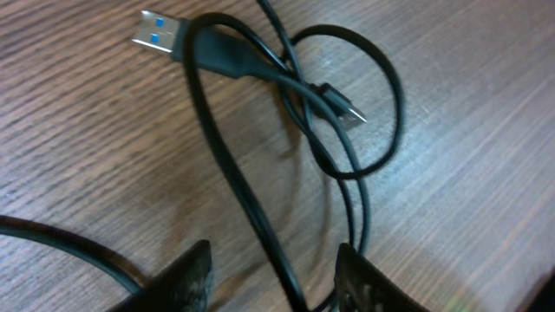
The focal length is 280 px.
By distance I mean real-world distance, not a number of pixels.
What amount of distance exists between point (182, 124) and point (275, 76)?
4.2cm

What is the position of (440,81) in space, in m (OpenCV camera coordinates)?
(0.101, -0.047, 0.173)

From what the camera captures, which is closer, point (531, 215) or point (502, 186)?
point (502, 186)

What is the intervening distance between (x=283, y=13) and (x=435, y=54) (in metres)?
0.103

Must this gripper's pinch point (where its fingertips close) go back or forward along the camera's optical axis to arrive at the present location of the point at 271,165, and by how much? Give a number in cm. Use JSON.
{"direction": "forward", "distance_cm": 3.7}

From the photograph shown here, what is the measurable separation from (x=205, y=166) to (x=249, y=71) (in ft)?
0.142

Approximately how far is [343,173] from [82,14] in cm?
12.3

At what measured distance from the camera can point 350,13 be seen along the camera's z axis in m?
0.137

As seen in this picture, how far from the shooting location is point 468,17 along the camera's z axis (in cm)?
17.4

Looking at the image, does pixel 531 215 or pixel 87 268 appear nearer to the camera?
pixel 87 268

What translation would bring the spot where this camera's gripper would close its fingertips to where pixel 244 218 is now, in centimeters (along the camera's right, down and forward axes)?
(-1.5, -0.5, 3.6)

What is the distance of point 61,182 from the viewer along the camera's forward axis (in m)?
0.098

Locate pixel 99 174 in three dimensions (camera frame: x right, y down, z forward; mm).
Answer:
(-66, 7, 102)

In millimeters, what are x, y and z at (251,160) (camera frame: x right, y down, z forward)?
(-12, 2, 127)

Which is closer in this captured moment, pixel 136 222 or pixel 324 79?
pixel 136 222

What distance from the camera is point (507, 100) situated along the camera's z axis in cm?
20.8

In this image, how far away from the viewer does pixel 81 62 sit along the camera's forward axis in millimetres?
95

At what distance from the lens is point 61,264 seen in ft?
0.334

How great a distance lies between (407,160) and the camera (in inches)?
6.74

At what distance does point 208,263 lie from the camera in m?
0.090

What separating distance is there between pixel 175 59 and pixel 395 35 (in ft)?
0.378

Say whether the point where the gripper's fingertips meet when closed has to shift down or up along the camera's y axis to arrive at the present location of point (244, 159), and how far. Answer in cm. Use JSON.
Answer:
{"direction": "up", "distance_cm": 3.3}

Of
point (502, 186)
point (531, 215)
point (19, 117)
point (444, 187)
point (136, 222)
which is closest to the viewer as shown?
point (19, 117)

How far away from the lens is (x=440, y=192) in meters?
0.192

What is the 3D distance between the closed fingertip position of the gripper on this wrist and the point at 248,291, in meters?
0.056

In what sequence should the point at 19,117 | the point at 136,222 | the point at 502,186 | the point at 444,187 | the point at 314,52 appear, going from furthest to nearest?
the point at 502,186
the point at 444,187
the point at 314,52
the point at 136,222
the point at 19,117

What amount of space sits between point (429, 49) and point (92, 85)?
17.2 cm
